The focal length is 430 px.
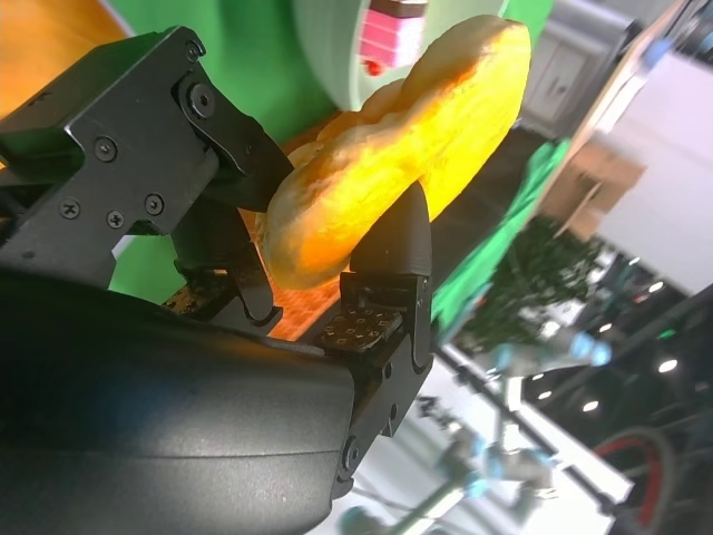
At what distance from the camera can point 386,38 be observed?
326 millimetres

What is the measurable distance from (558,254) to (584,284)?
1.495ft

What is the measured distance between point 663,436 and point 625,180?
3.949 metres

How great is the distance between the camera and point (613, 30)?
1.866 metres

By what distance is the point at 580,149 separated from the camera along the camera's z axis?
7.630 ft

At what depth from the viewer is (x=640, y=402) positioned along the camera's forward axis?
552.1 centimetres

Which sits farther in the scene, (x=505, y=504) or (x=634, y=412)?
(x=634, y=412)

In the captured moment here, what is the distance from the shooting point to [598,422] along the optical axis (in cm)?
581.6

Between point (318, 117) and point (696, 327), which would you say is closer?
point (318, 117)

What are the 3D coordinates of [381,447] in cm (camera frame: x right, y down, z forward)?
(8.8, 77.1, 184.0)

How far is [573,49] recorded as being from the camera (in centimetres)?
201.0

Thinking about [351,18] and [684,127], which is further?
[684,127]

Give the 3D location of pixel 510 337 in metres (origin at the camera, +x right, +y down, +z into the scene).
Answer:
(1.534, 0.724, 4.429)

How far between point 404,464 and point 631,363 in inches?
213.21

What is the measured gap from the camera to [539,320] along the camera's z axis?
1.339 metres

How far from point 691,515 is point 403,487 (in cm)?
348.7

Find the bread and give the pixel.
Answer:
(390,167)

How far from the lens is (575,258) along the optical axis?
5.181 meters
